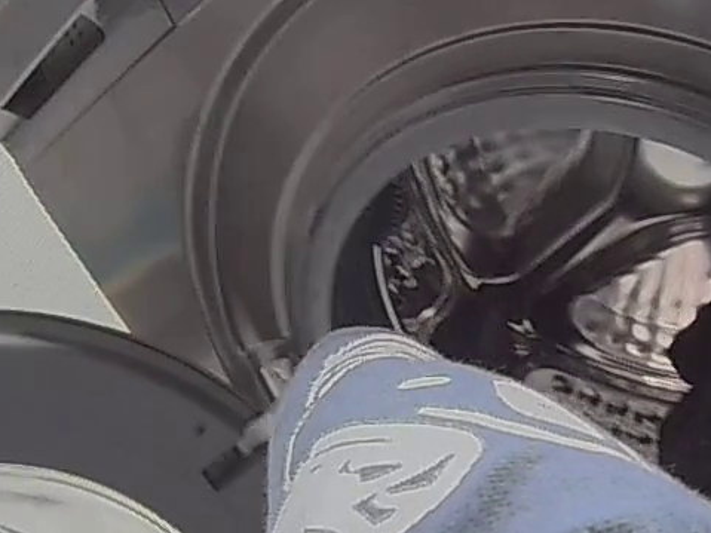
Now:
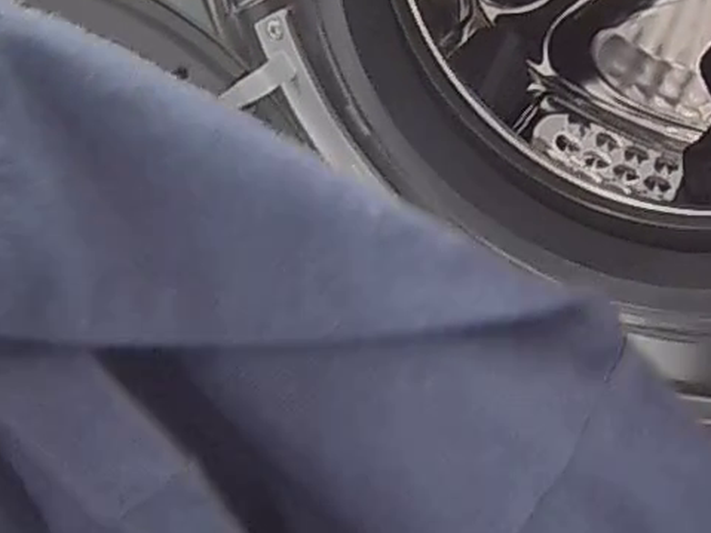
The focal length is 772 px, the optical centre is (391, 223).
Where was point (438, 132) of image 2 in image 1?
hidden
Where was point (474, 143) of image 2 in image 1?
hidden
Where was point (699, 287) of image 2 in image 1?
out of view
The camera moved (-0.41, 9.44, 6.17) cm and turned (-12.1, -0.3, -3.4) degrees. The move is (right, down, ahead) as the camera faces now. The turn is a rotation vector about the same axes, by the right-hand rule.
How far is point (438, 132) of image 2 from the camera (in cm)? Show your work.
Match in image 1: hidden, so can't triangulate
Depth by eye ~ 43.0 cm
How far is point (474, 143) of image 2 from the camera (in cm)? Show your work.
Match in image 1: hidden, so can't triangulate
Depth by eye ~ 44.8 cm
